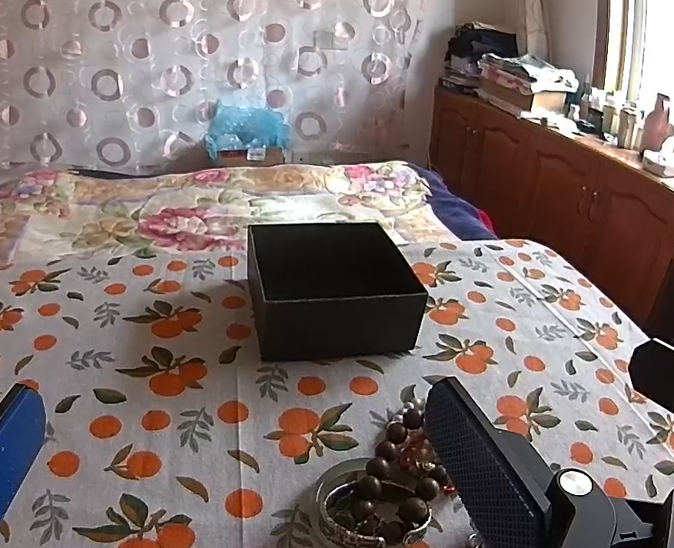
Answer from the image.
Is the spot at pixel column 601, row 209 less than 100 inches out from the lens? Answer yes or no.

yes

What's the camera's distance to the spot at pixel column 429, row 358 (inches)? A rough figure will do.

Somewhere near 15 inches.

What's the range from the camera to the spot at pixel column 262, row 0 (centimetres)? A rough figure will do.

The depth is 185 centimetres.

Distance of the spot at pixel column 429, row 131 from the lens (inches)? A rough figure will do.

The spot at pixel column 429, row 131 sits about 95 inches away.

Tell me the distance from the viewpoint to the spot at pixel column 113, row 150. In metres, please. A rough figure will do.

1.96 metres, roughly.

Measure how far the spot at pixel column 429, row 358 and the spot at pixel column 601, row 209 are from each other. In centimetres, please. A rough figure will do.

roughly 137 centimetres

